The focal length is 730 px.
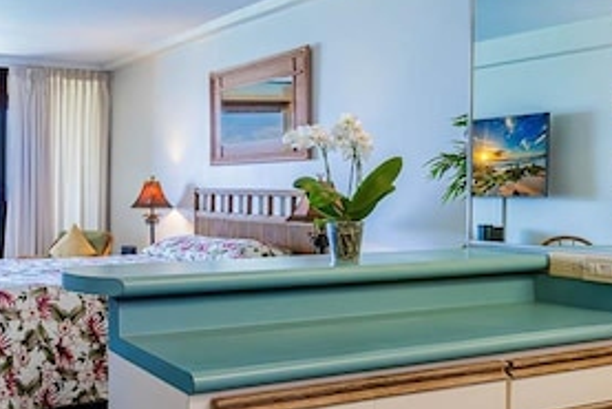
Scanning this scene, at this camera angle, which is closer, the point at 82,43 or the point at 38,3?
the point at 38,3

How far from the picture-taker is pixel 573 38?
8.57 feet

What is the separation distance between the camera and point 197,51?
5883 millimetres

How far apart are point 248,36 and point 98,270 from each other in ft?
12.3

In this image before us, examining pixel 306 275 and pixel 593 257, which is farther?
pixel 593 257

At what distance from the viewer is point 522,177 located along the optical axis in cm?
275

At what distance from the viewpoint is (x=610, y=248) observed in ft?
8.14

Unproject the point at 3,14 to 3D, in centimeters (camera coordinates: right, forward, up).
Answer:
(-220, 498, 140)

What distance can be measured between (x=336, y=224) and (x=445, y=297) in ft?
1.26

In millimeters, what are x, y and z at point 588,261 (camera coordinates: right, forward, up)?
(816, 2412, -170)

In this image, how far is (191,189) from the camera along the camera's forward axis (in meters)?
5.92

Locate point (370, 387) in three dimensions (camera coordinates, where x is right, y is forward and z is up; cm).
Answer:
(13, 167, -40)

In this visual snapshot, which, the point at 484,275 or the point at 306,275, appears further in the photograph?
the point at 484,275

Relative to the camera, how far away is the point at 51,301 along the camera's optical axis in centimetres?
362

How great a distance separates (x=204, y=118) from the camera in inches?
227

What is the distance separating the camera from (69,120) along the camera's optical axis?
7017 mm

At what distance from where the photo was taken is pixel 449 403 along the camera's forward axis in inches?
71.3

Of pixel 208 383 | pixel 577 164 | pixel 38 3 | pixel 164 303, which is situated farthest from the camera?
pixel 38 3

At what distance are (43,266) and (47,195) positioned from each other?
2574 mm

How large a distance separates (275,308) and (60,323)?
209 cm

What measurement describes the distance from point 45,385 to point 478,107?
2.41 meters

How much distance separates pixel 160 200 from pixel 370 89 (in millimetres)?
2324

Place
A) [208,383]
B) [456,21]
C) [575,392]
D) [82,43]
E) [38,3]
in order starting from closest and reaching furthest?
[208,383] → [575,392] → [456,21] → [38,3] → [82,43]
